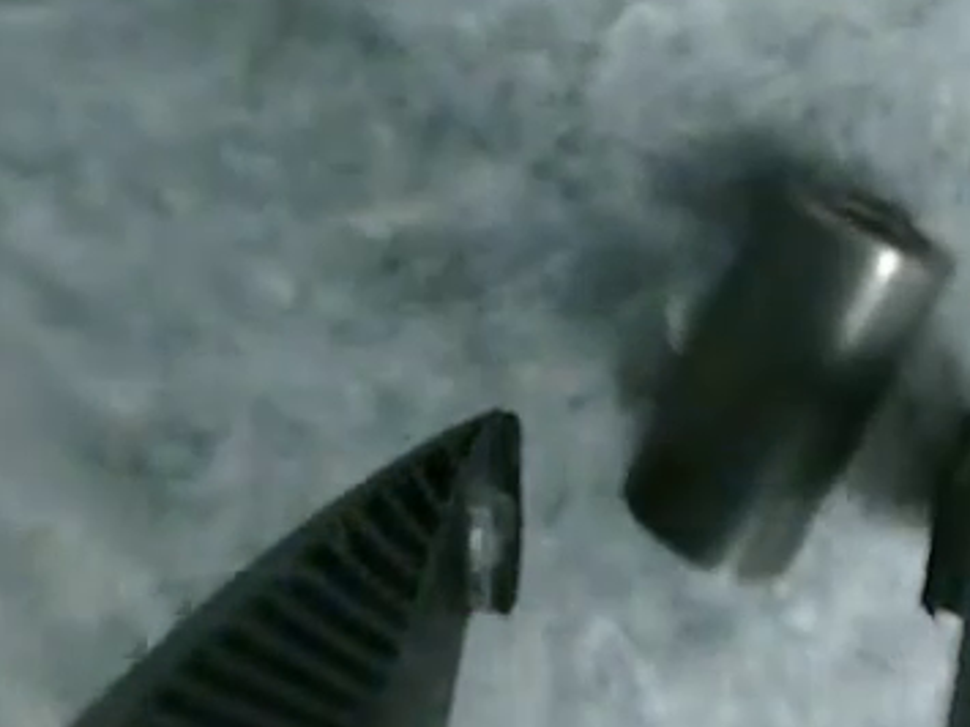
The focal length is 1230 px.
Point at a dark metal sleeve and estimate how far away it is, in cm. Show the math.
Location: (777, 375)
Edge pixels: (692, 327), (870, 423)
Size in pixels = √((870 - 692)² + (423 - 327)²) = 202 px
Physical size ≈ 1.9 cm
Distance = focal length × physical size / size in pixels = 1230 × 1.9 / 202 = 11.6 cm
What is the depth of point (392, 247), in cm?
12.7
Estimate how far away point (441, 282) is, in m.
0.127
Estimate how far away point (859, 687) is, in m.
0.126
